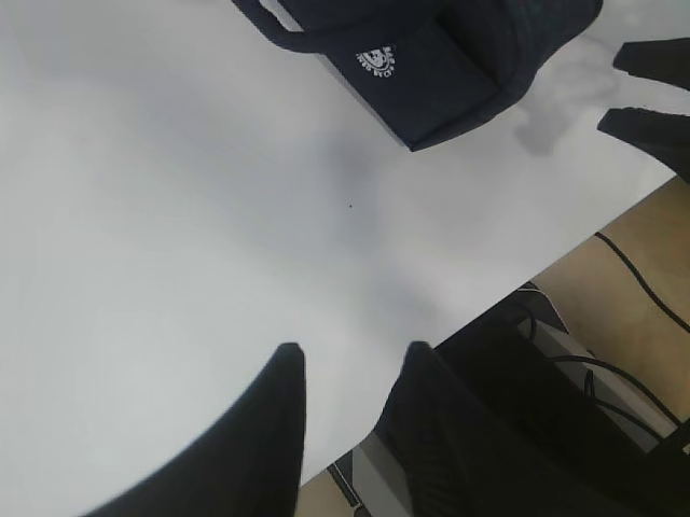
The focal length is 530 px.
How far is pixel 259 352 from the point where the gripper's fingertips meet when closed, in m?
0.298

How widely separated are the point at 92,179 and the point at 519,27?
30.5 cm

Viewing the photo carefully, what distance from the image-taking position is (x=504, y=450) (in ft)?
0.251

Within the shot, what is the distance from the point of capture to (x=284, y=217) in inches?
16.01

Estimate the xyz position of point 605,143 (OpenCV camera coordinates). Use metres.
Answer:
(0.220, -0.082, 0.451)

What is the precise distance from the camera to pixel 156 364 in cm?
39.3

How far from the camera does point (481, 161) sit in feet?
1.421

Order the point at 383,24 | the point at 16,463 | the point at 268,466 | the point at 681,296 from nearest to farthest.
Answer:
1. the point at 268,466
2. the point at 383,24
3. the point at 16,463
4. the point at 681,296

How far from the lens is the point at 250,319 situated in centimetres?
40.4

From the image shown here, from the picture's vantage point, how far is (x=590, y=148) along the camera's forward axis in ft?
1.473

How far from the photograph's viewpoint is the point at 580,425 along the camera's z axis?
0.696m

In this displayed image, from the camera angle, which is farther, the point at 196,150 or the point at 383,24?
the point at 196,150

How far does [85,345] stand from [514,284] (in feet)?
1.095

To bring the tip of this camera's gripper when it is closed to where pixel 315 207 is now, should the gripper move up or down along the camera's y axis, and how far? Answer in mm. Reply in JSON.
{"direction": "up", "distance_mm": 58}

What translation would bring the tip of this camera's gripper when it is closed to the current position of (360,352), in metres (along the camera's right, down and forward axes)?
(0.010, 0.057, 0.299)

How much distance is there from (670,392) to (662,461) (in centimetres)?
93.1

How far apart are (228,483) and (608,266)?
147.1 centimetres

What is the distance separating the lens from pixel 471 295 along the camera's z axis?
0.435 m

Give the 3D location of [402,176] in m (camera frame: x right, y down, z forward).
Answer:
(0.046, -0.052, 0.422)

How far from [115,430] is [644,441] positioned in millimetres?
615

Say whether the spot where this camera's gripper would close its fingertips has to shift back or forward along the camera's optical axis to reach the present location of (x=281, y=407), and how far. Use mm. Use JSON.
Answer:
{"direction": "back", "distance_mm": 33}

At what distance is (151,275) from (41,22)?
0.193m

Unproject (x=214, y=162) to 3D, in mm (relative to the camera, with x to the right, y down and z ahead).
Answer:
(-98, -59, 397)

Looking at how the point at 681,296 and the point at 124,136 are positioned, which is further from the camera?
the point at 681,296

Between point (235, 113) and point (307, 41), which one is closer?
point (307, 41)

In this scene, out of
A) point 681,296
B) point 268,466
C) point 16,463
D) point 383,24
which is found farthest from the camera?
point 681,296

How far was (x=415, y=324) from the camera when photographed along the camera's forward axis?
42.7 centimetres
